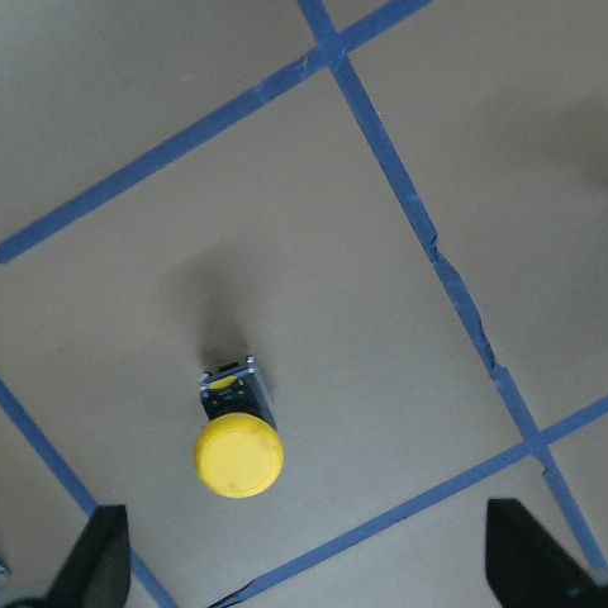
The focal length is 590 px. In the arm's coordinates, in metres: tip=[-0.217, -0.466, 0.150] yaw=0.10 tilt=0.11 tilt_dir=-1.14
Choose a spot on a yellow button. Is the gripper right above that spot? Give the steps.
Yellow button: pixel (238, 449)
Where the gripper would land: (271, 348)
Offset right in the image ≈ -0.018 m
Offset up in the image ≈ -0.021 m
Image right, in the arm's axes = (cos(yaw), sin(yaw)) = (cos(0.10), sin(0.10)) = (0.995, 0.100)
Image up, in the arm's axes = (-sin(yaw), cos(yaw)) = (-0.100, 0.995)
Move = offset right · image right + offset up · image up = -0.018 · (0.995, 0.100) + (-0.021) · (-0.100, 0.995) = (-0.016, -0.023) m
Target = tip + move = (-0.217, -0.466) + (-0.016, -0.023) = (-0.233, -0.489) m
Distance to move = √((-0.016)² + (-0.023)²) = 0.028 m
Lined up (within 0.02 m)? 0.028 ≥ 0.02, so no
